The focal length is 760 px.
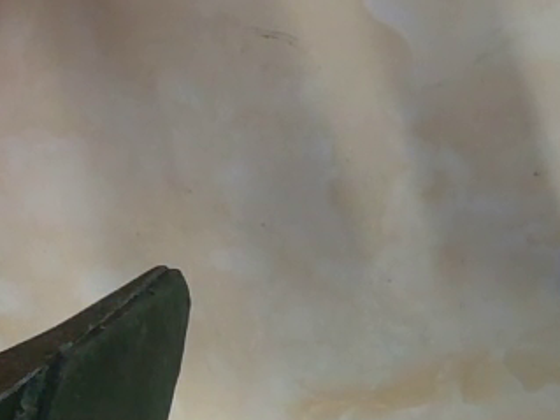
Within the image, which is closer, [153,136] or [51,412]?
[51,412]

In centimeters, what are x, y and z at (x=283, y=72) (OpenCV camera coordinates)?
(0.1, -2.8, 15.4)

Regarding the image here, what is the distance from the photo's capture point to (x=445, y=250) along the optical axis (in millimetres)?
154

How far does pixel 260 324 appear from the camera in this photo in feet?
0.576

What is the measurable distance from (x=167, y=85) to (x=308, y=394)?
7.6 centimetres

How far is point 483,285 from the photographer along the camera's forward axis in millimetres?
154

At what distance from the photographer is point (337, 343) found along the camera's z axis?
0.170 metres

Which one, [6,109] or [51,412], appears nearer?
[51,412]

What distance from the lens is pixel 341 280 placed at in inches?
6.49

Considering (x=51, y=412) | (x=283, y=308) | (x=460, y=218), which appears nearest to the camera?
(x=51, y=412)

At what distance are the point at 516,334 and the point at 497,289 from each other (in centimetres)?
1.1

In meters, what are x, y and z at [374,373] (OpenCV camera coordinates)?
(0.021, 0.036, 0.169)

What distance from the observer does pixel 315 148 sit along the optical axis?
6.18 inches

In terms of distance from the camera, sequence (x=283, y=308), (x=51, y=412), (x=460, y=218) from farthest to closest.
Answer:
(x=283, y=308) → (x=460, y=218) → (x=51, y=412)

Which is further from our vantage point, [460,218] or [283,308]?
[283,308]

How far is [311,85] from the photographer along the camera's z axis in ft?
0.502

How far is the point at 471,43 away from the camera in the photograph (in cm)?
13.9

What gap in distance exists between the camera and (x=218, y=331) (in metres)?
0.180

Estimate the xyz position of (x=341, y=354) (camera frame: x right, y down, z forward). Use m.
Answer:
(0.014, 0.032, 0.171)

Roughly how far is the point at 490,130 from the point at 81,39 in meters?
0.089

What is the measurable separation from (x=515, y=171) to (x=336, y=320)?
0.052 metres

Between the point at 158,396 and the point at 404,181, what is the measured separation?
62mm

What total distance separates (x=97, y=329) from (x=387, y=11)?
3.05 inches
